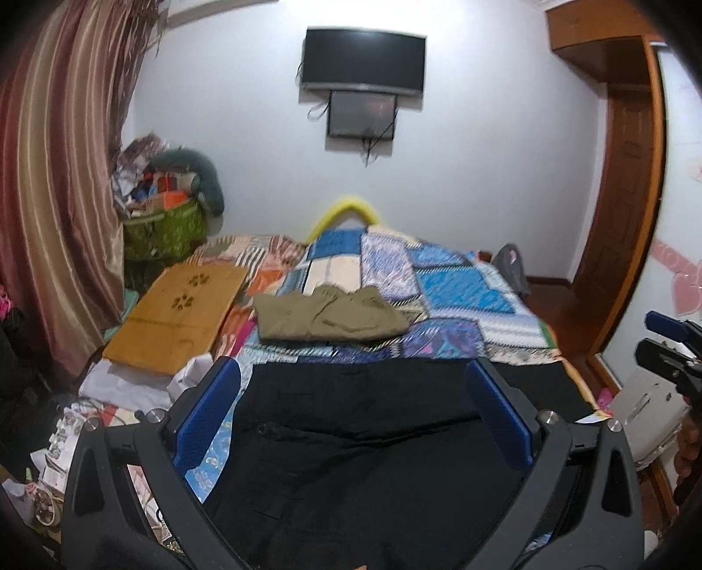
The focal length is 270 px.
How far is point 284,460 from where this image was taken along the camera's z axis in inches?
10.80

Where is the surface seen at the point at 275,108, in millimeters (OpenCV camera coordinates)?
(-479, -1088, 1366)

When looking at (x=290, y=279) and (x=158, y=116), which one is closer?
(x=290, y=279)

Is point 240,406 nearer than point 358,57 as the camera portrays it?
Yes

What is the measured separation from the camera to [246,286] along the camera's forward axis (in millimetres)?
961

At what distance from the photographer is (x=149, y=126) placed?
1294 millimetres

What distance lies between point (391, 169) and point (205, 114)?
4.300 feet

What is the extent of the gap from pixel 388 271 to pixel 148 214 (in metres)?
1.393

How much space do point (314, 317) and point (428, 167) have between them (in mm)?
1424

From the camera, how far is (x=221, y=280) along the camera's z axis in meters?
0.833

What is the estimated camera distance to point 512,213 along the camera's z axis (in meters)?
1.726

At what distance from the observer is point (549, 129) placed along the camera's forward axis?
4.493 ft

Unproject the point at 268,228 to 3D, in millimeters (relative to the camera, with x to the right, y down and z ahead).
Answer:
(-574, -381, 1759)

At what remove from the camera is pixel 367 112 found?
1.342 metres

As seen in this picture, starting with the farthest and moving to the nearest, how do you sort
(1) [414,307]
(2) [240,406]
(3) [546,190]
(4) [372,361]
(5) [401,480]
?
(3) [546,190] → (1) [414,307] → (4) [372,361] → (2) [240,406] → (5) [401,480]

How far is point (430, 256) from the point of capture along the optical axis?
94.6 centimetres

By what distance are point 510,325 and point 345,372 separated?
1.485ft
